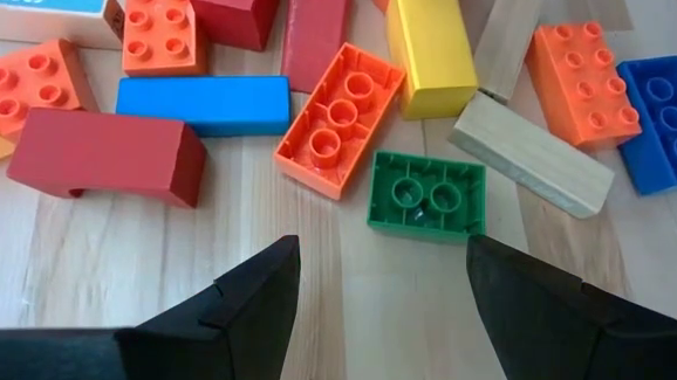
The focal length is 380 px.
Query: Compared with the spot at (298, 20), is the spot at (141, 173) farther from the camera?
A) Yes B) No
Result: B
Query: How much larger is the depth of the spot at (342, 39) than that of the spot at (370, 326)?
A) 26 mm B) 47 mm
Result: A
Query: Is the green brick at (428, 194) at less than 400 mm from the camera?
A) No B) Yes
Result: B
